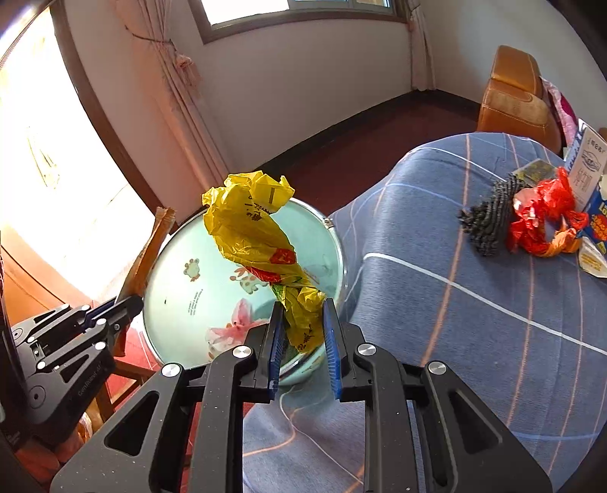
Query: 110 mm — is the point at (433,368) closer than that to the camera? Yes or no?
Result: Yes
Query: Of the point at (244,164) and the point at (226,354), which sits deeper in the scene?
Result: The point at (244,164)
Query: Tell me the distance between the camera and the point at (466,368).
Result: 112 mm
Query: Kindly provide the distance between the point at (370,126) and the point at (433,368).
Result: 1889 mm
